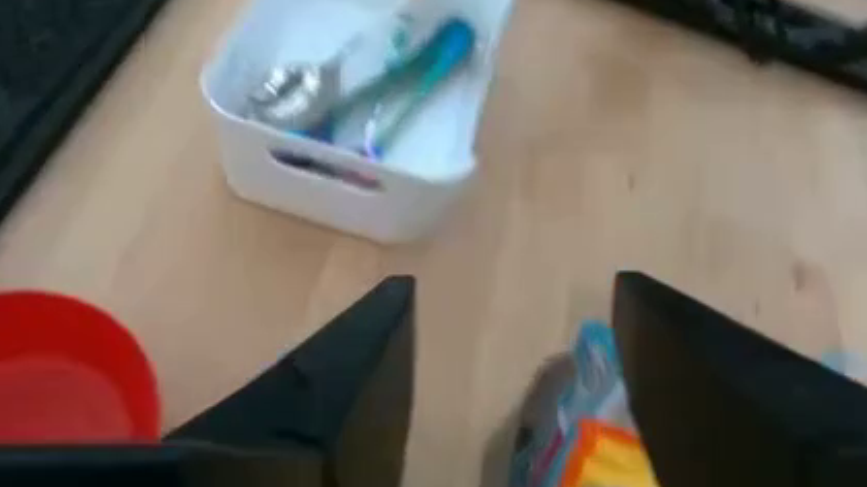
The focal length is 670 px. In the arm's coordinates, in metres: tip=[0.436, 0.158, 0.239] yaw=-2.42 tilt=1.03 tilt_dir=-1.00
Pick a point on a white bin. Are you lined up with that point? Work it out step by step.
White bin: pixel (364, 71)
Where the gripper would land if lowered straight down: below the image
Gap right in the image: about -0.014 m
Gap up in the image: about 0.271 m
Image right, in the arm's axes = (cos(yaw), sin(yaw)) = (cos(-2.42), sin(-2.42)) = (-0.751, -0.661)
Image up, in the arm's axes = (-sin(yaw), cos(yaw)) = (0.661, -0.751)
Move = gap right * image right + gap up * image up = -0.014 * (-0.751, -0.661) + 0.271 * (0.661, -0.751) = (0.190, -0.194) m
Target = tip + move = (0.436, 0.158) + (0.190, -0.194) = (0.626, -0.036) m
Distance to move = sqrt(0.190^2 + (-0.194)^2) = 0.272 m
Lined up (within 0.02 m)? 0.272 >= 0.02, so no
